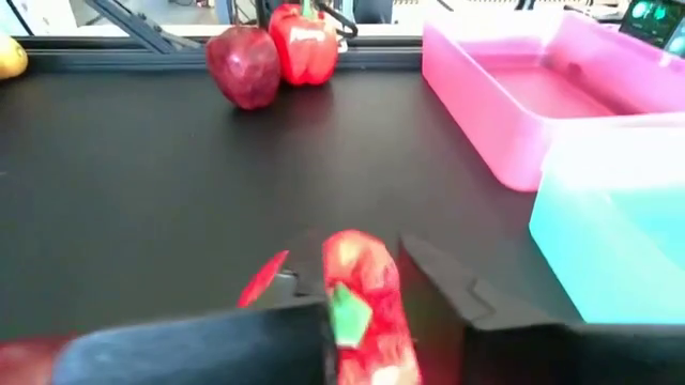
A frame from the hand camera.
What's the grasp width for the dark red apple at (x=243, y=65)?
~2.5 inches
